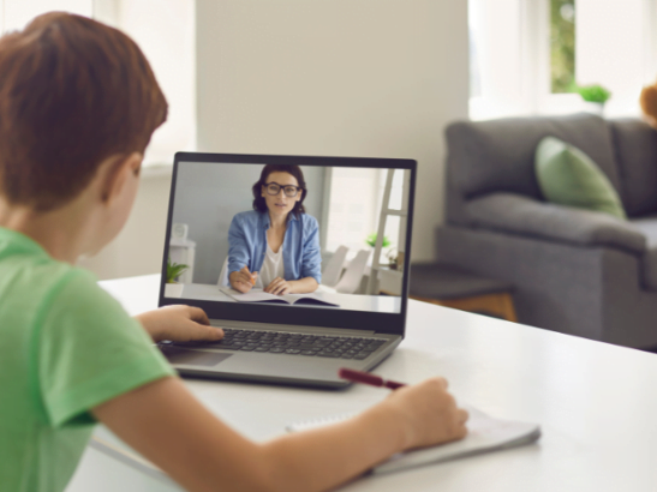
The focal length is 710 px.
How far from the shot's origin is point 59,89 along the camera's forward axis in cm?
49

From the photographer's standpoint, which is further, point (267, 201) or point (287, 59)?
point (287, 59)

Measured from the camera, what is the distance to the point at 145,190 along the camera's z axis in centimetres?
262

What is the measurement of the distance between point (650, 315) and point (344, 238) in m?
2.10

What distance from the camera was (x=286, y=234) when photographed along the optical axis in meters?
0.97

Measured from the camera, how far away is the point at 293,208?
3.21ft

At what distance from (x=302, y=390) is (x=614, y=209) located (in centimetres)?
264

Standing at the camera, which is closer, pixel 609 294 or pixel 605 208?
pixel 609 294

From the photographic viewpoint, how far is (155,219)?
2.67 metres

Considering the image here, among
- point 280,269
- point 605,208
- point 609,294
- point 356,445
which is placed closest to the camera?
point 356,445

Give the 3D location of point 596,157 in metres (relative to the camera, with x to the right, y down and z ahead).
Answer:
(1.29, -0.43, 3.43)

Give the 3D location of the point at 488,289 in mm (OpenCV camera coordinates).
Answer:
(624, 171, 2780)

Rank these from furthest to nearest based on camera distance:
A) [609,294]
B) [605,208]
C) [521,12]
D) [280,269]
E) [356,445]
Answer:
[521,12] → [605,208] → [609,294] → [280,269] → [356,445]

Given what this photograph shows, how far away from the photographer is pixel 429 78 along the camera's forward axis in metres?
3.45

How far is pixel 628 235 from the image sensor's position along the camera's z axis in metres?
2.58

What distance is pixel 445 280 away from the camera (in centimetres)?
287

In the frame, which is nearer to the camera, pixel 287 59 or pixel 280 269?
pixel 280 269

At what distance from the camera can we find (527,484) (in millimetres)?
555

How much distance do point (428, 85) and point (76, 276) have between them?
315cm

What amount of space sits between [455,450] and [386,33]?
2.89 m

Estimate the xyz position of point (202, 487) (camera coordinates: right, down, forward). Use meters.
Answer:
(-0.08, 0.16, 0.47)

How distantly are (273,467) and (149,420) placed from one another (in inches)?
3.7

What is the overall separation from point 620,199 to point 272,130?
180 cm
